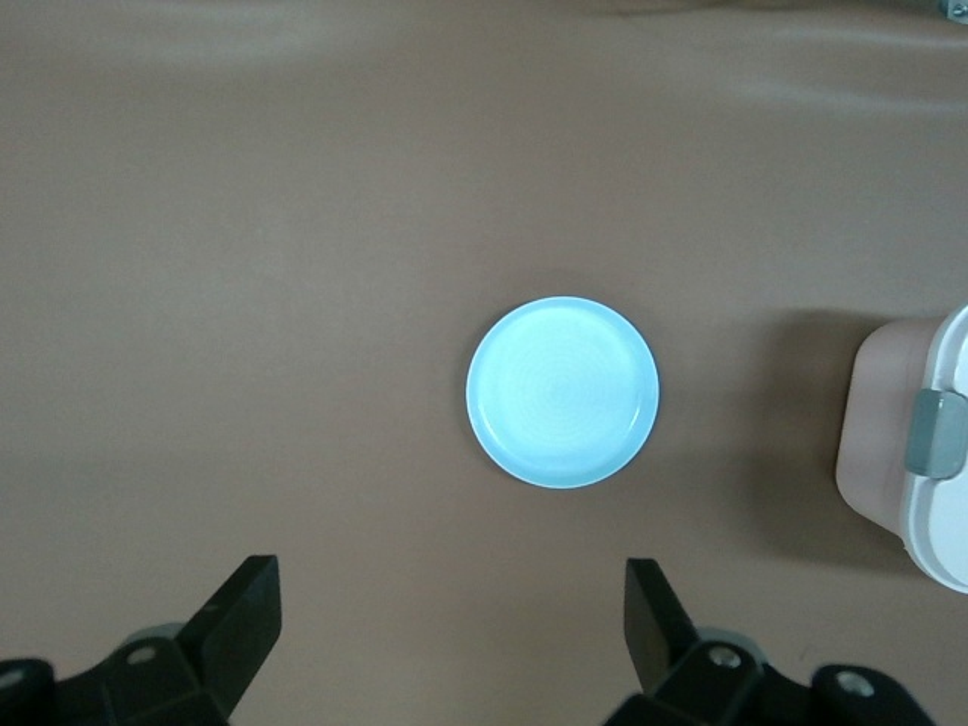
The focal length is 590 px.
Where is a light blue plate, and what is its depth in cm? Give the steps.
Position in the image: (563, 378)
Opposite edges: (466, 392), (658, 392)
Size in the image = 658 - 466 = 192 px
True size ≈ 18.7 cm
Depth = focal length * true size / size in the image = 590 * 18.7 / 192 = 57.5 cm
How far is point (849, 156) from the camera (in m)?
0.578
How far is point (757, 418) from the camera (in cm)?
59.0
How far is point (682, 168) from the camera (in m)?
0.576
